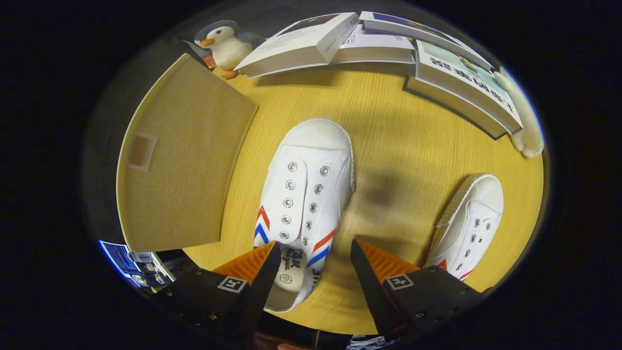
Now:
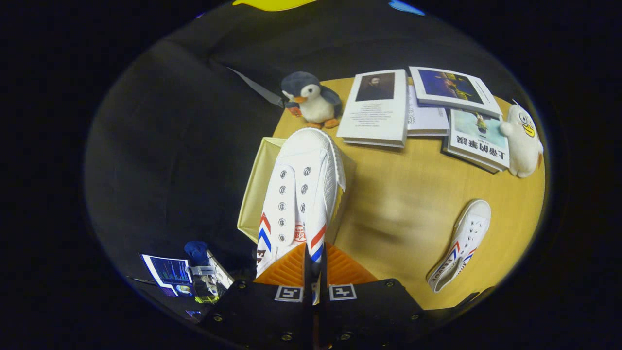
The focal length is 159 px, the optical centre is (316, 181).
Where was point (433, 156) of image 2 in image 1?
[391, 94]
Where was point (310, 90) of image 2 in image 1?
[218, 32]
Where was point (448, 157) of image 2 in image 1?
[418, 98]
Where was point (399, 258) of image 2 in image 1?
hidden
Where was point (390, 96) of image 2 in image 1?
[322, 23]
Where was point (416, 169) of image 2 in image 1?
[354, 110]
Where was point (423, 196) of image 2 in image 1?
[367, 156]
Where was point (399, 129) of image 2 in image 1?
[316, 39]
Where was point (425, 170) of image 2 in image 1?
[373, 112]
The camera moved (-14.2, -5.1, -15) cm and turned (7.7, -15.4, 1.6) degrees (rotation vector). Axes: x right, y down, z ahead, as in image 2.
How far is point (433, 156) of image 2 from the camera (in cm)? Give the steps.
Same point in image 1: (391, 94)
Lens distortion: too large to triangulate
Depth: about 30.7 cm
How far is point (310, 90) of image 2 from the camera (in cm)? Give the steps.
Same point in image 1: (218, 32)
Lens distortion: too large to triangulate
Depth: about 33.7 cm
